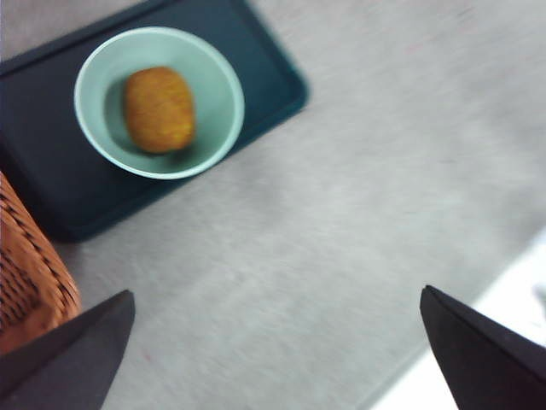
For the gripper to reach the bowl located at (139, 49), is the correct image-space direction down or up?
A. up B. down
A
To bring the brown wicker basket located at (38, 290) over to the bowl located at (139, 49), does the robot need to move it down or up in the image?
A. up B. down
A
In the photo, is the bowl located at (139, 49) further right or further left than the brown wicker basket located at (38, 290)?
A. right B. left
A
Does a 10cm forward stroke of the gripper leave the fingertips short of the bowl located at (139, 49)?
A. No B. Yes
B
